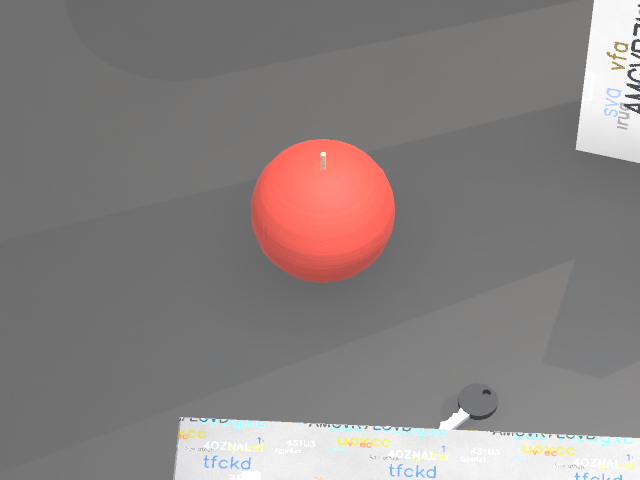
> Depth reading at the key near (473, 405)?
Roughly 1.22 m.
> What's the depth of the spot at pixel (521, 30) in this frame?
Roughly 1.38 m.
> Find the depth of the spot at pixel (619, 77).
Roughly 1.28 m.
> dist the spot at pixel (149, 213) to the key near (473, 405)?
Roughly 0.19 m.
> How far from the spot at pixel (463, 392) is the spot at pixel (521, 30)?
Roughly 0.24 m.
